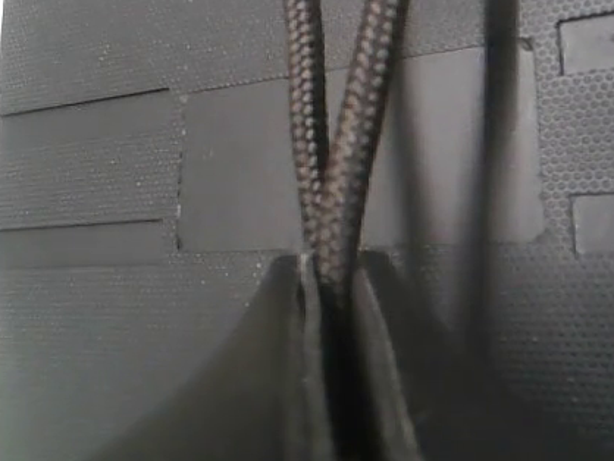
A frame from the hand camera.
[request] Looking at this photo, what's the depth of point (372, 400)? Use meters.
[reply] Around 0.076 m.
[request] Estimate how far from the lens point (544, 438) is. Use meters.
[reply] Somewhere near 0.066 m.
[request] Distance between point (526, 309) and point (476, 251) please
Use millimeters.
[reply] roughly 15 mm
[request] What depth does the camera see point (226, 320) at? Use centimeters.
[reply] Roughly 18.7 cm.
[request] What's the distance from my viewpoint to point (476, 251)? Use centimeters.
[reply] I'd estimate 15.5 cm.
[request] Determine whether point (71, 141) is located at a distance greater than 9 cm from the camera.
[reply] yes
